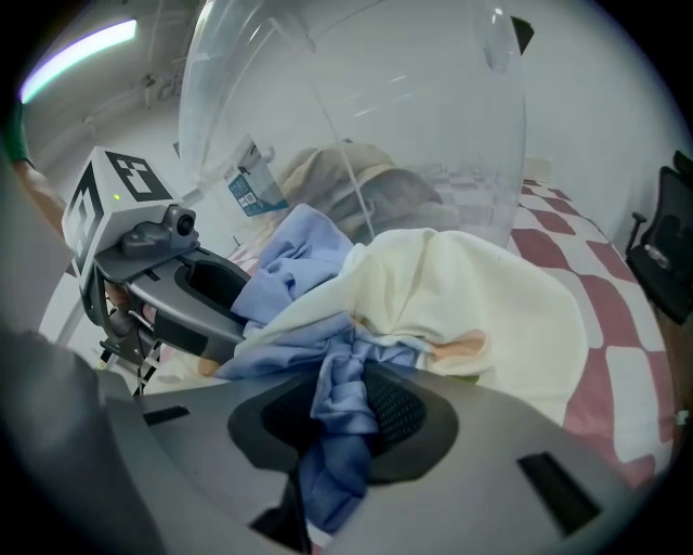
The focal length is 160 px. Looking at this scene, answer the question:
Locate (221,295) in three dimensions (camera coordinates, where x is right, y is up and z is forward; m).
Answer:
(-0.112, -0.013, 0.125)

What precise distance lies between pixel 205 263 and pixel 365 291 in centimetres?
13.1

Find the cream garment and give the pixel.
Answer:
(478, 305)

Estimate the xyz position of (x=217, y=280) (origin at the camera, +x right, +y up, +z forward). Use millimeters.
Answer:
(-112, 1, 120)

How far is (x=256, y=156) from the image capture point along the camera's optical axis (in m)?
0.15

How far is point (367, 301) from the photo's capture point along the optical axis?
0.347ft

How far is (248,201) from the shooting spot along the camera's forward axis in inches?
9.32

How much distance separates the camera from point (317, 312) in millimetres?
98

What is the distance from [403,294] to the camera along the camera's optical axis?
0.359 feet

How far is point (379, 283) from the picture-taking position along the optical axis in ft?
0.36

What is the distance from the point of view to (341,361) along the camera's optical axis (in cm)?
9.6

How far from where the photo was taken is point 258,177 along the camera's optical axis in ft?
0.58
